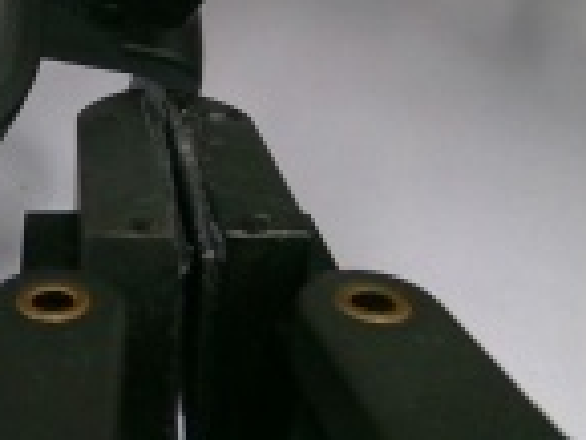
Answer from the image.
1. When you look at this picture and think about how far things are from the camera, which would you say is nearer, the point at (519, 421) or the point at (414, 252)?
point at (519, 421)
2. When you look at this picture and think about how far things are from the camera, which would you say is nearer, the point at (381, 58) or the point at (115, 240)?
point at (115, 240)
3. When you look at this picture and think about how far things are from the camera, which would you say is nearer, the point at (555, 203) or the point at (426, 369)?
point at (426, 369)
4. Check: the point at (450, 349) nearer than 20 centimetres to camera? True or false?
True
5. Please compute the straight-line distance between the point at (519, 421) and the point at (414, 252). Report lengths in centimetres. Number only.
13.9
